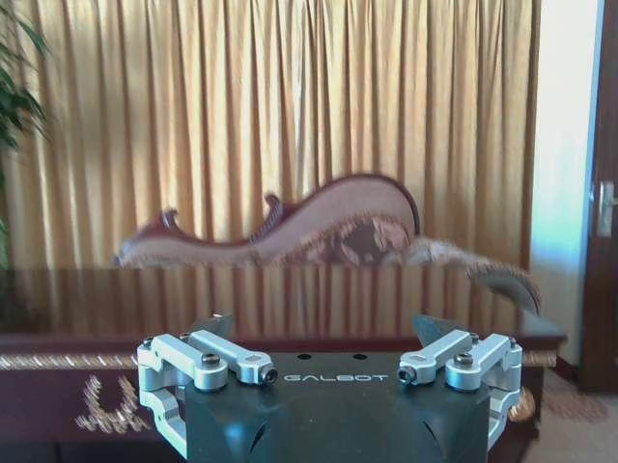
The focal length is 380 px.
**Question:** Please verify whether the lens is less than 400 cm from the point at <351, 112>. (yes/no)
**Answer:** Yes.

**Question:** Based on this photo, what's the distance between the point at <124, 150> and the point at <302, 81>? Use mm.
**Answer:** 1307 mm.

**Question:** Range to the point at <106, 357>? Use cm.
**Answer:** 49.3 cm.

